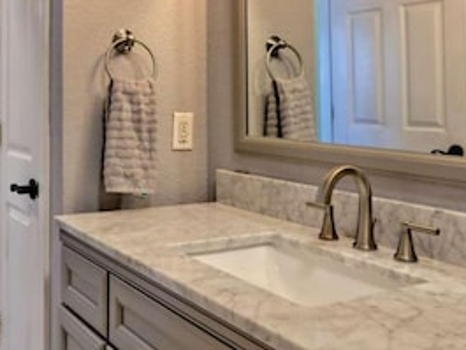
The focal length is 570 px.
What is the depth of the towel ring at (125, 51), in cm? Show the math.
Edges: (104, 58), (156, 58)
Physical size ≈ 16.2 cm
Size in the image = 156 - 104 = 52 px
Distance = focal length * physical size / size in the image = 570 * 16.2 / 52 = 177.6 cm
